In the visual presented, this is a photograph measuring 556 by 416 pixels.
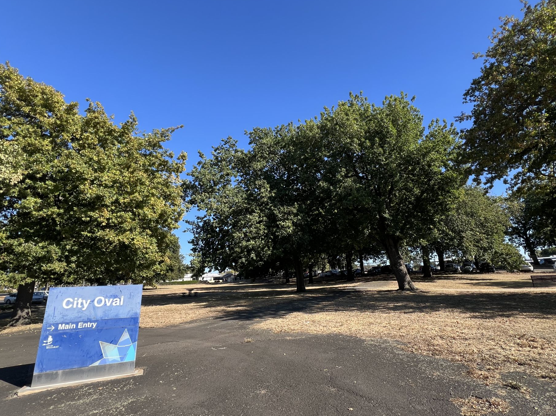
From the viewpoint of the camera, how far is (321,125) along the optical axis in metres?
21.3

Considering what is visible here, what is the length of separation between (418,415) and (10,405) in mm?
6133

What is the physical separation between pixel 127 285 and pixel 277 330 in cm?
530

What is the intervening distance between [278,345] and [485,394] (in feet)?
15.4

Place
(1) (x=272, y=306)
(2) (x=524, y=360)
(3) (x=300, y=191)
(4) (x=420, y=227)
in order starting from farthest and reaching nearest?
(3) (x=300, y=191) → (4) (x=420, y=227) → (1) (x=272, y=306) → (2) (x=524, y=360)

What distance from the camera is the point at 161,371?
20.1 ft

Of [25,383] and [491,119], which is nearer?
[25,383]

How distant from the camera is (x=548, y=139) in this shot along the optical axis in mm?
11977

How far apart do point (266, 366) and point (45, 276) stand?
12481 millimetres

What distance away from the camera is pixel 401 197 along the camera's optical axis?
814 inches

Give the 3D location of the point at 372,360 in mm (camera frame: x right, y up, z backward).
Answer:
(1971, -3164, -6132)

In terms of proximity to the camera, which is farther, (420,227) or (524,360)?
(420,227)

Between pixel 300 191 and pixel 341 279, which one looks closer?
pixel 300 191

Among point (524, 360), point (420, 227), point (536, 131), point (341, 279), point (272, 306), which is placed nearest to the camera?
point (524, 360)

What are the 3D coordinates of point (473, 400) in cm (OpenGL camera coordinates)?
(276, -271, -415)

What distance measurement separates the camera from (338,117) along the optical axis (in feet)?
64.4

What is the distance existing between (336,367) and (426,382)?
1.62m

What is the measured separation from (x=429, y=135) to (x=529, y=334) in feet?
50.2

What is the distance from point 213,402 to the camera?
448 centimetres

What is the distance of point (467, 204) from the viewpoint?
105 feet

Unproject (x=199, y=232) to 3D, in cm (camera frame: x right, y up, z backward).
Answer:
(-600, -186, -2246)

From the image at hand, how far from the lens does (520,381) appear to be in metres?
4.71

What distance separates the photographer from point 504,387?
452 centimetres
